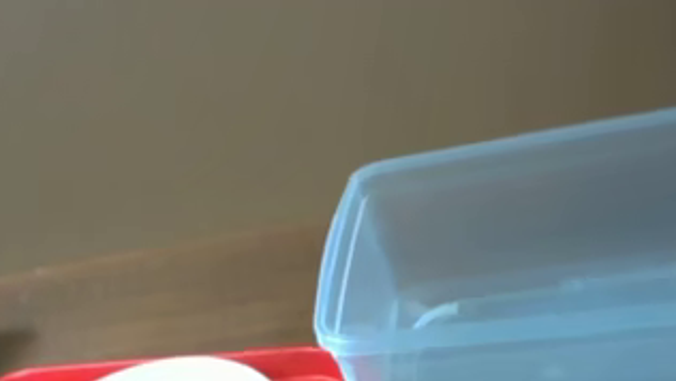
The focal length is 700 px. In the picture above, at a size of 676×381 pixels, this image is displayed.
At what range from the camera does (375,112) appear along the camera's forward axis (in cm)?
60.5

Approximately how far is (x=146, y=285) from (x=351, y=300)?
1.033 feet

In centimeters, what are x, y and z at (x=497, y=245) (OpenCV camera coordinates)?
(10.2, 3.6, 45.1)

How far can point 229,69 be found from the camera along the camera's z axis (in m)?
0.60

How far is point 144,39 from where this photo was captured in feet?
1.94

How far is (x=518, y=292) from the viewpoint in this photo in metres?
0.45

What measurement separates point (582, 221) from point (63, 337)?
0.40 metres

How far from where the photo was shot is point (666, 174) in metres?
0.41

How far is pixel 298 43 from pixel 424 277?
0.24 meters

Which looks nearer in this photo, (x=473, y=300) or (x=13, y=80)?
(x=473, y=300)

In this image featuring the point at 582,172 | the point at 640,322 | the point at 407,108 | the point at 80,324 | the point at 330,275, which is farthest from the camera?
the point at 407,108

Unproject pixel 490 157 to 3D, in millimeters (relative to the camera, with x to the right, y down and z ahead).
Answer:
(91, -19, 426)

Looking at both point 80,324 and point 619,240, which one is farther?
point 80,324

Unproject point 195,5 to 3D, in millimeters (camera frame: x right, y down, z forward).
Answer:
(-117, -150, 577)

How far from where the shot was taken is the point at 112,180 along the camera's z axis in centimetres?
64.7

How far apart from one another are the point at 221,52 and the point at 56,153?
0.19m

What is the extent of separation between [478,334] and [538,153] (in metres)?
0.17

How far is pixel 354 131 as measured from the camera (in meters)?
0.61

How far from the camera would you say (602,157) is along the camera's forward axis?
1.366 feet

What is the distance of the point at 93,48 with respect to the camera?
0.60 meters

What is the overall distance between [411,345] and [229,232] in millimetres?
384

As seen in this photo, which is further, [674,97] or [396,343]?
[674,97]

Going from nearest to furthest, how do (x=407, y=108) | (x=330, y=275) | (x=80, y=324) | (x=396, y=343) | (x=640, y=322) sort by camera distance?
(x=640, y=322)
(x=396, y=343)
(x=330, y=275)
(x=80, y=324)
(x=407, y=108)
